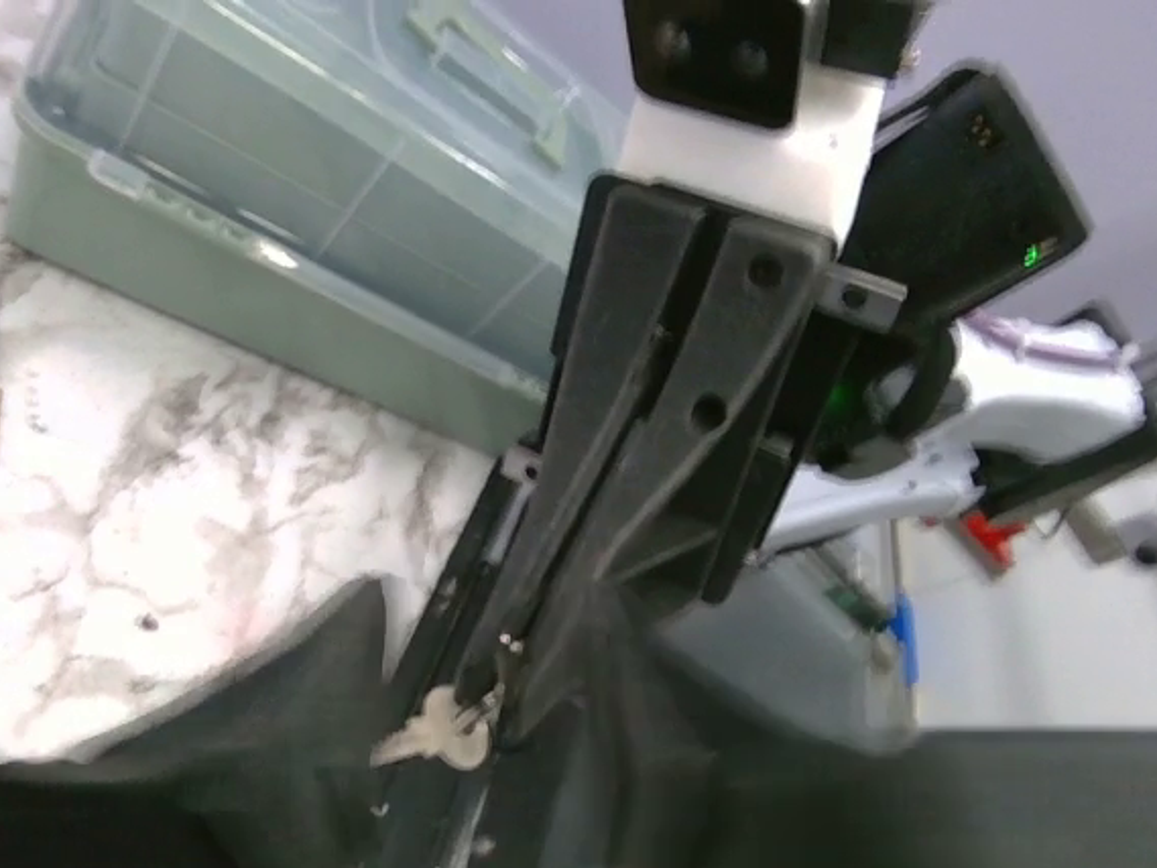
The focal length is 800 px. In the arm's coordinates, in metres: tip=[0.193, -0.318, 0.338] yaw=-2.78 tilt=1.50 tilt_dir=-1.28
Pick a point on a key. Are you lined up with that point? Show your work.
Key: at (452, 732)
Going straight down, the gripper lands at: (39, 852)
Offset right in the image ≈ 0.018 m
Offset up in the image ≈ -0.013 m (measured in the arm's xy plane; from this camera angle, the point appears above the landing spot)
Image right, in the arm's axes = (cos(yaw), sin(yaw)) = (cos(-2.78), sin(-2.78)) = (-0.935, -0.354)
Image up, in the arm's axes = (-sin(yaw), cos(yaw)) = (0.354, -0.935)
Move = offset right × image right + offset up × image up = 0.018 × (-0.935, -0.354) + (-0.013) × (0.354, -0.935) = (-0.021, 0.006) m
Goal = tip + move = (0.193, -0.318) + (-0.021, 0.006) = (0.172, -0.312) m
Length of the move = √((-0.021)² + 0.006²) = 0.022 m
Lined up (within 0.02 m)? 0.022 ≥ 0.02, so no
